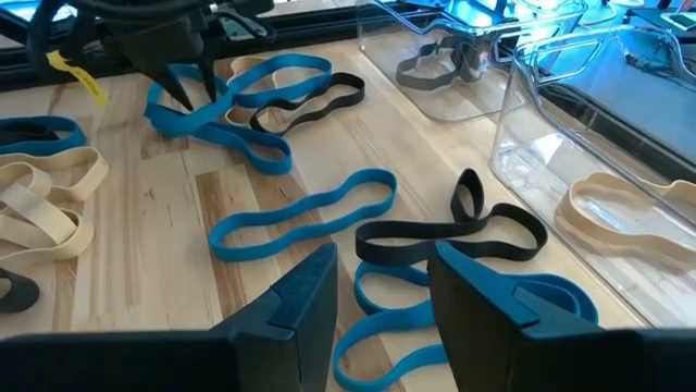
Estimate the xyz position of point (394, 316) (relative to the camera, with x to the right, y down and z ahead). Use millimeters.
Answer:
(25, 74, 218)

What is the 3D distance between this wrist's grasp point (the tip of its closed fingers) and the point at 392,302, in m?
0.14

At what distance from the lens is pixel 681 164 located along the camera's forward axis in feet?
1.05

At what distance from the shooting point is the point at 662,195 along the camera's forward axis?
0.998ft

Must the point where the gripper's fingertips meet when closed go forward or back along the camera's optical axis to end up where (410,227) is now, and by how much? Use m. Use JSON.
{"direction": "forward", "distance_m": 0.161}

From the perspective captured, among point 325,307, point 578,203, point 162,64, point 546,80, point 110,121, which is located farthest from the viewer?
point 110,121

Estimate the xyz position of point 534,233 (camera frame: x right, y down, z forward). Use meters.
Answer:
(0.142, 0.029, 0.278)

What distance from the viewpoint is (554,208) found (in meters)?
0.30

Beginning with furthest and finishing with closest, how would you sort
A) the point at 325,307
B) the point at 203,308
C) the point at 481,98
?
the point at 481,98
the point at 203,308
the point at 325,307

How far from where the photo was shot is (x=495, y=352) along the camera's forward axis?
0.07 metres

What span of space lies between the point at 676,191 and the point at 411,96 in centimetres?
26.5

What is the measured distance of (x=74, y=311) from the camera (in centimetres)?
22.4

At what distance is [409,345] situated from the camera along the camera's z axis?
0.713 ft

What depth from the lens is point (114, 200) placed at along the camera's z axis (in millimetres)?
290

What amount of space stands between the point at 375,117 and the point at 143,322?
11.18 inches

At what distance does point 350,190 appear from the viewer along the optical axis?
1.010 ft

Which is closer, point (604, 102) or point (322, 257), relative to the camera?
point (322, 257)

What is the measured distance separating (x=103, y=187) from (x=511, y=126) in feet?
1.31

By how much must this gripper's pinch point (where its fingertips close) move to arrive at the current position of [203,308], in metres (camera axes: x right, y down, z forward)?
(-0.109, 0.055, 0.120)

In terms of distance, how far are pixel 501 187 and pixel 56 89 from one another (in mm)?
498

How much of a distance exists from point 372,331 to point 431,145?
204 mm

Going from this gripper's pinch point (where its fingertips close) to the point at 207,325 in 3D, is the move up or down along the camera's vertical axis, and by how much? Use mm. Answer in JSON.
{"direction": "down", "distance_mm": 63}

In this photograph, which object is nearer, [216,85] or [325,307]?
[325,307]

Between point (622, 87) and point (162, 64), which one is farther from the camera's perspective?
point (622, 87)

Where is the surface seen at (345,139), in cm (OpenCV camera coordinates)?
(-0.9, -5.7, 35.7)

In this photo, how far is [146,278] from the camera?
24.3cm

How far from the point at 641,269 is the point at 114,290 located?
377mm
